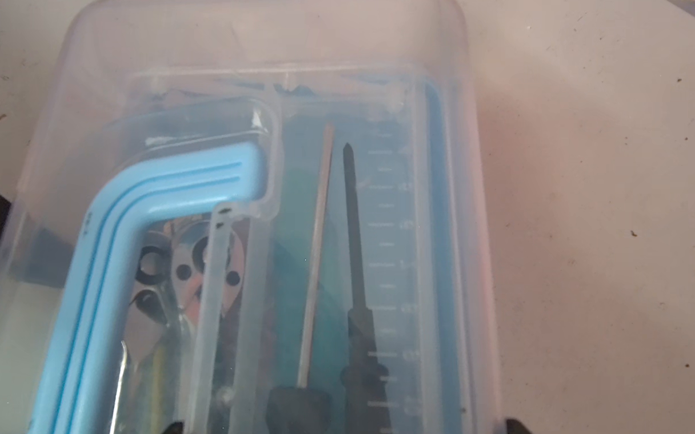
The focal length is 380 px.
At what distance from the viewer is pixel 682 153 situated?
9.94 inches

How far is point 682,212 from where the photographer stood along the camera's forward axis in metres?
0.24

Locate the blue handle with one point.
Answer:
[95,334]

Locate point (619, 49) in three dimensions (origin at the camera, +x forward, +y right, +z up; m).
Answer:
(0.282, 0.193, 0.112)

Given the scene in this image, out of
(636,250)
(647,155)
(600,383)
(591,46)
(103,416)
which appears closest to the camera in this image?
(103,416)

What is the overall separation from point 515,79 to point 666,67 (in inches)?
4.04

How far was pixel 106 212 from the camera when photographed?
0.11 metres

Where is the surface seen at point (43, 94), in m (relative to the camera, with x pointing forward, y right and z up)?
(0.295, -0.238, 0.090)

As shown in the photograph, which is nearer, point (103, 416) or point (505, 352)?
point (103, 416)

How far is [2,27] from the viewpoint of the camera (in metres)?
0.32

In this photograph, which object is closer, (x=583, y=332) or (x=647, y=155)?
(x=583, y=332)

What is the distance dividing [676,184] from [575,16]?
0.14 meters

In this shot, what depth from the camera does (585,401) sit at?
0.675ft

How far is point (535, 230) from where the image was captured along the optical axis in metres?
0.24

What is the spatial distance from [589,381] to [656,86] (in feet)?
0.64

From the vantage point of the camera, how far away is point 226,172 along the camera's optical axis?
0.11 m

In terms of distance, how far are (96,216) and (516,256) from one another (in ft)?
0.71

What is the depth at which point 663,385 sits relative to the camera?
20.7 cm
